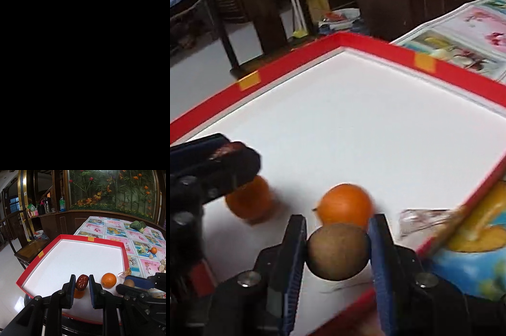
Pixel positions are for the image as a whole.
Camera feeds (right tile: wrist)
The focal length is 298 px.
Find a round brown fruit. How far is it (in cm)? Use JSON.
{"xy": [339, 252], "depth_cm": 10.4}
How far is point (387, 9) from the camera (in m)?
1.53
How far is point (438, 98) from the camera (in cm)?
26.1
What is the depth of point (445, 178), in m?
0.19
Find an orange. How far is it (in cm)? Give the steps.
Position in the image: (343, 204)
Edges: (317, 202), (374, 207)
Size in pixels = sqrt((374 - 317)**2 + (207 - 202)**2) = 57 px
Actual size ~ 3.1 cm
Depth = focal length * actual size / size in pixels = 298 * 3.1 / 57 = 16.2 cm
